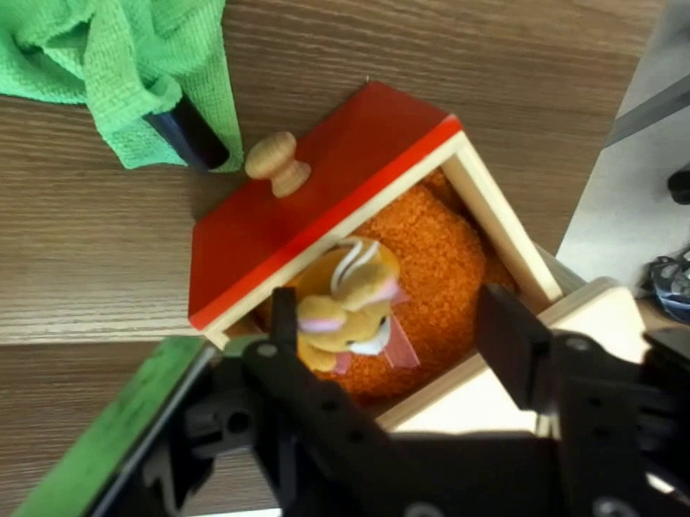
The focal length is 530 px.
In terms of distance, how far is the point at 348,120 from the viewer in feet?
0.77

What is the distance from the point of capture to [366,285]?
0.577 ft

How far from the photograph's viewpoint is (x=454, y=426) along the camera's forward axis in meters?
0.22

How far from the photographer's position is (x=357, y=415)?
0.303 ft

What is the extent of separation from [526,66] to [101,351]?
27.7 cm

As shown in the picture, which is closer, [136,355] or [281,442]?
[281,442]

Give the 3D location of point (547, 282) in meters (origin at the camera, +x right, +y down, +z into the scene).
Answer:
(0.078, 0.009, 0.212)

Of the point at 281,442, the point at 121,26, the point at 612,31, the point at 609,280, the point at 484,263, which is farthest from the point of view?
the point at 612,31

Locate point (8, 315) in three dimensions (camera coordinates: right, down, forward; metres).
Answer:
(-0.179, 0.030, 0.268)

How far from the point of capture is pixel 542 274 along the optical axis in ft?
0.69

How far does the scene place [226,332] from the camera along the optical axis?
19.4 cm

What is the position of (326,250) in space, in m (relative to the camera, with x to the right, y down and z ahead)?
(-0.007, -0.003, 0.186)

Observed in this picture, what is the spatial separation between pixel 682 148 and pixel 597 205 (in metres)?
0.22

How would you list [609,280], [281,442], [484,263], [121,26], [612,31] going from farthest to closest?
1. [612,31]
2. [484,263]
3. [609,280]
4. [121,26]
5. [281,442]

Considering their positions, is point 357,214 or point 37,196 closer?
point 357,214

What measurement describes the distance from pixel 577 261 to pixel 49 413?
1318 millimetres

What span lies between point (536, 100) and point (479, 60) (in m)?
0.04

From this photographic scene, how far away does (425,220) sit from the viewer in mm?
217

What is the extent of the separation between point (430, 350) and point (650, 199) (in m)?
1.31

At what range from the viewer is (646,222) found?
137.0 centimetres

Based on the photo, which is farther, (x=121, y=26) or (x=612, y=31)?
(x=612, y=31)

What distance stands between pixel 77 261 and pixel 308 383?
0.21 meters

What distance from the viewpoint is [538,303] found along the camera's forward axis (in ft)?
0.74
